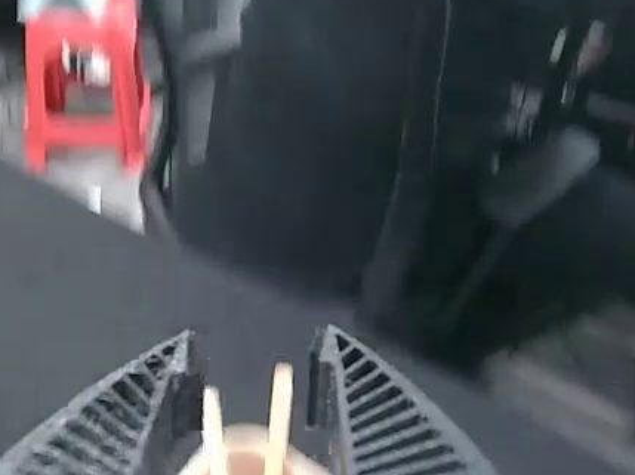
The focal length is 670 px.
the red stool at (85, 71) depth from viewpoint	144 cm.
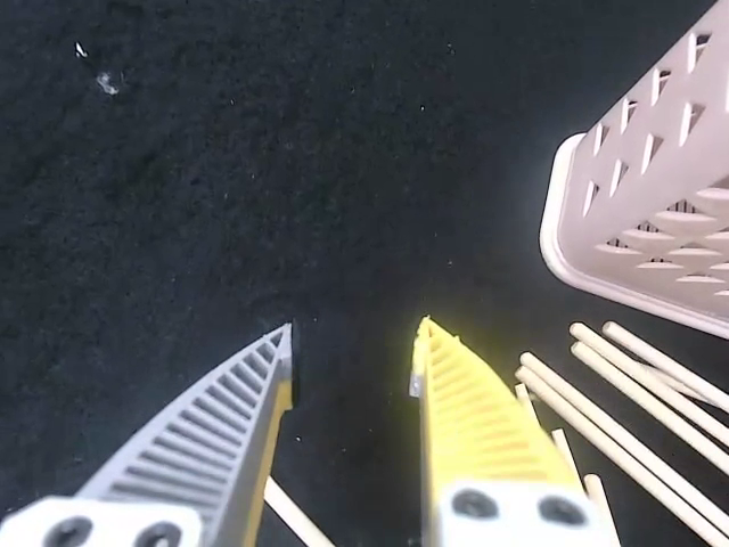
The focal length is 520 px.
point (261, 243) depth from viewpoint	19 cm.
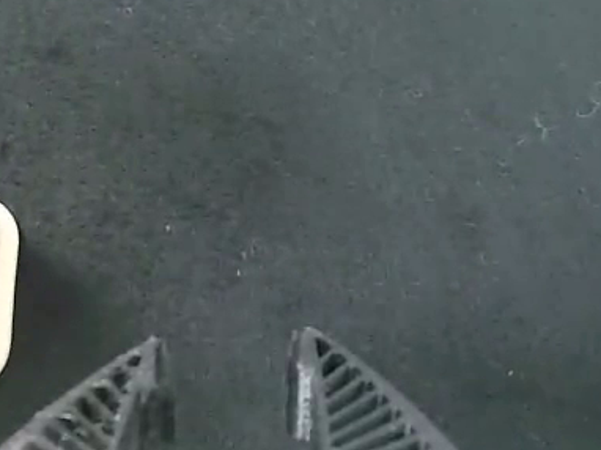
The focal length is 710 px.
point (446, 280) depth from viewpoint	24 cm.
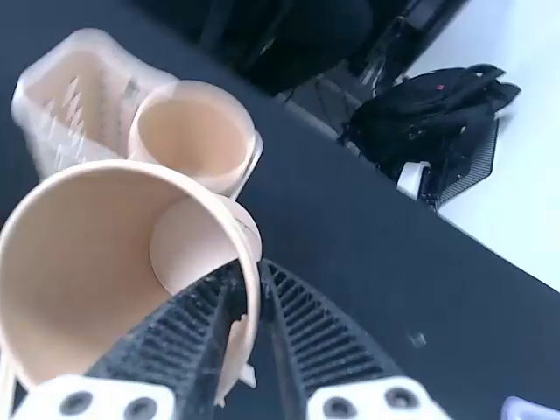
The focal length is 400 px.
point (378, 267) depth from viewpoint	45 cm.
